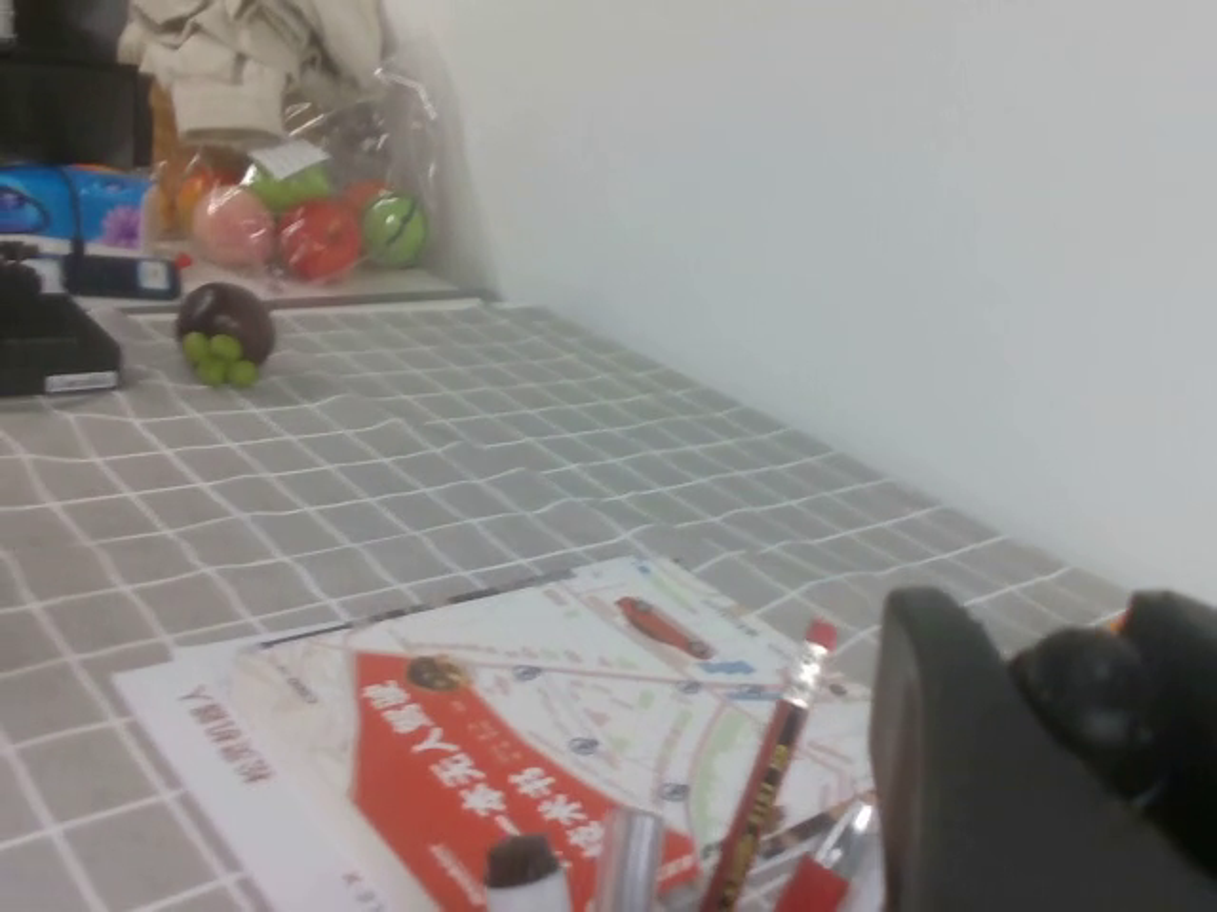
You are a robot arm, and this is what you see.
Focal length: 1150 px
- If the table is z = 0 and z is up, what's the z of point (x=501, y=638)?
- 0.8 inches.
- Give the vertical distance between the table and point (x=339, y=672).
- 0.8 inches.
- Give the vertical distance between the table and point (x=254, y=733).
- 0.0 inches.
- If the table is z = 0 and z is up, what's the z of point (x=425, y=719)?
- 0.8 inches.
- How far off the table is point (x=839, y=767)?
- 0.7 inches.
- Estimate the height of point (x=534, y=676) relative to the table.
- 0.8 inches.
